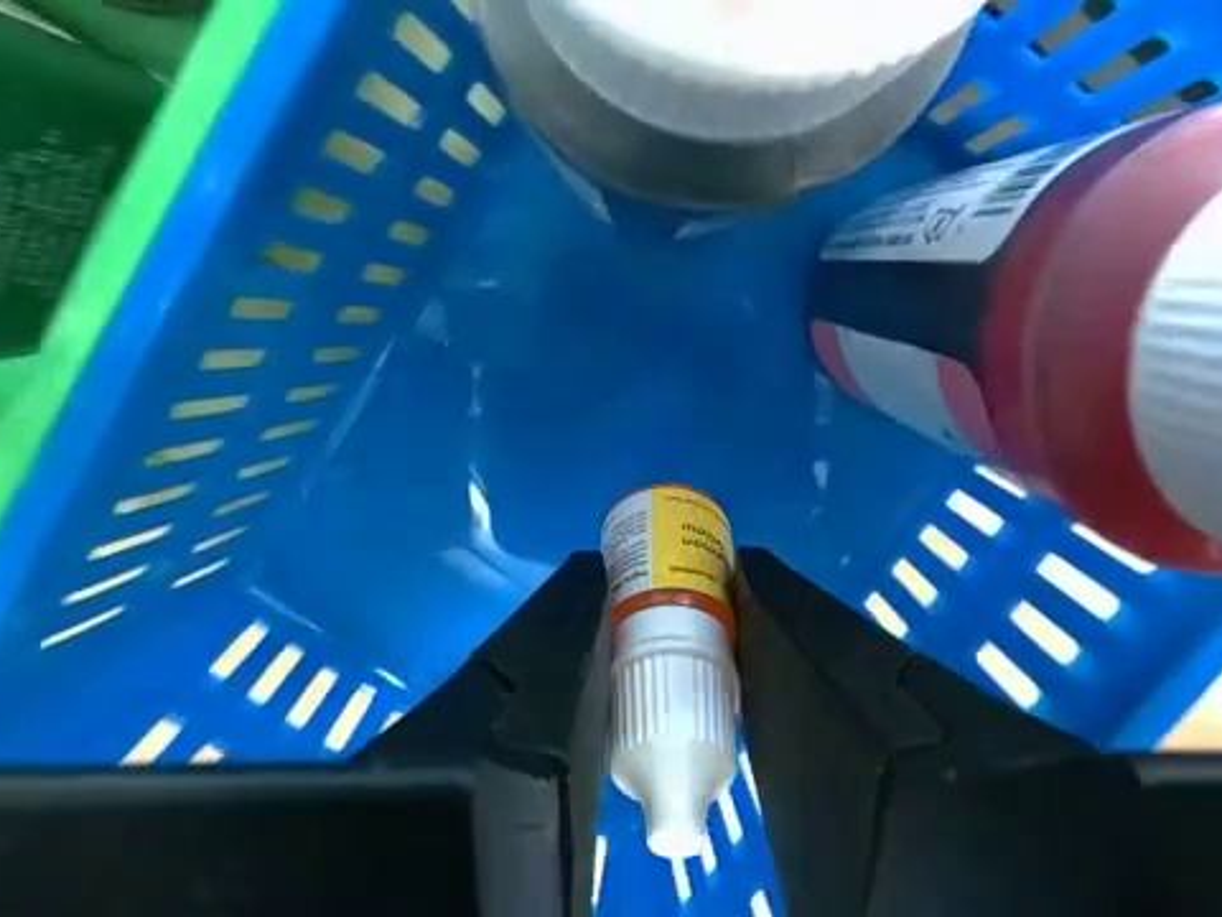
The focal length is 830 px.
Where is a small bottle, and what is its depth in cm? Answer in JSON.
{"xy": [665, 536], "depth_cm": 10.2}
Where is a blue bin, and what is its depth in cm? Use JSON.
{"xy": [411, 360], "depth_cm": 13.8}
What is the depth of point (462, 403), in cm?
14.0
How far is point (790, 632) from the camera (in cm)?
8.0
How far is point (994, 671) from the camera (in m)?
0.108
